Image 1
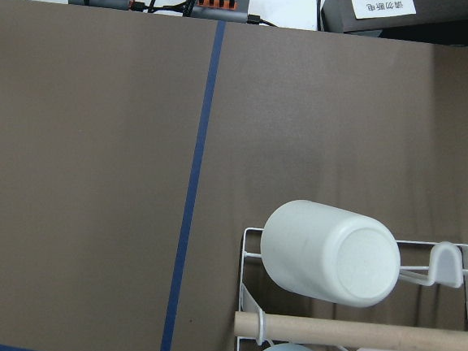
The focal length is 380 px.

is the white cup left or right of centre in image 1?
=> right
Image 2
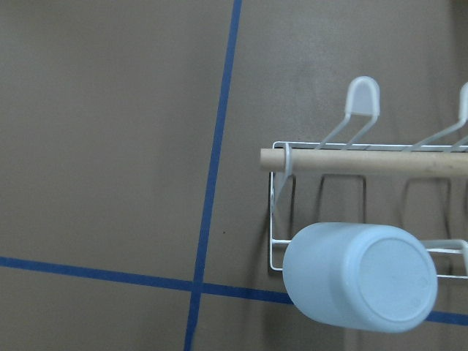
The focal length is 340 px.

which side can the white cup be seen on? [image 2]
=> right
